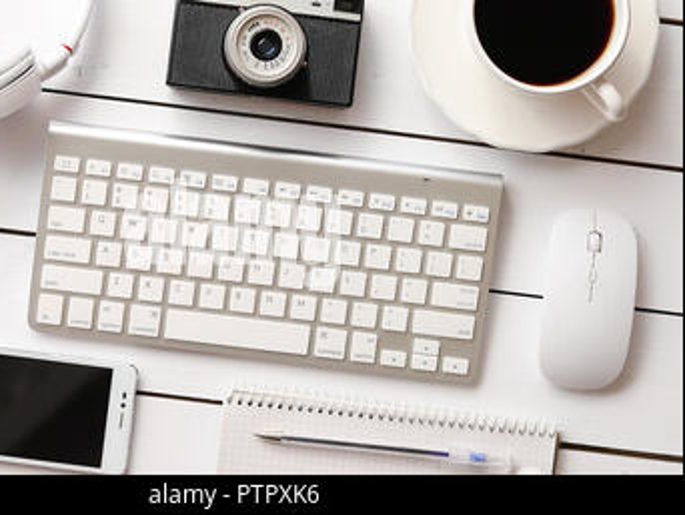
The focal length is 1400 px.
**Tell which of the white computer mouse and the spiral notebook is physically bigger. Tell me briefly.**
The spiral notebook, in real size.

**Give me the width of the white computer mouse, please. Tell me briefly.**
Around 54 mm across.

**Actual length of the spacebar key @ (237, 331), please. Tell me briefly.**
close to 88 mm

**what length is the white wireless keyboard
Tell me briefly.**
Roughly 280 mm at its longest.

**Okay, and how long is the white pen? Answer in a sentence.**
I make the white pen about 160 mm.

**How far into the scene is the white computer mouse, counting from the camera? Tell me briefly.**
845 mm, roughly.

